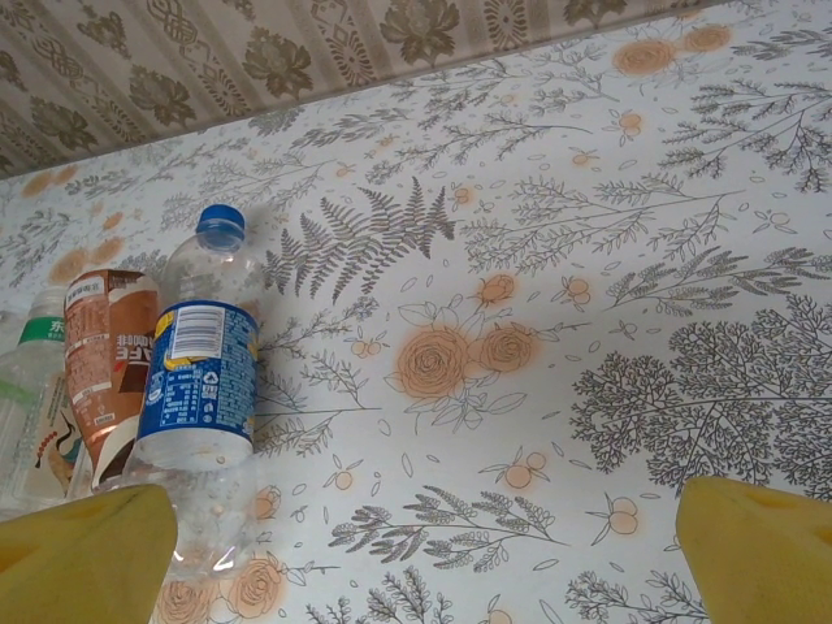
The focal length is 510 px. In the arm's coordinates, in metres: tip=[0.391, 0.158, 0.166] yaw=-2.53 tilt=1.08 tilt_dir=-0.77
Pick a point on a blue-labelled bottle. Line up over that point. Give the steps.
Blue-labelled bottle: pixel (202, 377)
Going straight down, the gripper lands at: (540, 590)
Error right in the image ≈ -0.148 m
Error up in the image ≈ 0.097 m
Image right, in the arm's axes = (cos(yaw), sin(yaw)) = (cos(-2.53), sin(-2.53)) = (-0.819, -0.574)
Image up, in the arm's axes = (-sin(yaw), cos(yaw)) = (0.574, -0.819)
Move = error right × image right + error up × image up = -0.148 × (-0.819, -0.574) + 0.097 × (0.574, -0.819) = (0.177, 0.006) m
New position = tip + move = (0.391, 0.158) + (0.177, 0.006) = (0.568, 0.164) m
Distance to move = √(0.177² + 0.006²) = 0.177 m
Already lined up (within 0.02 m)? 0.177 ≥ 0.02, so no
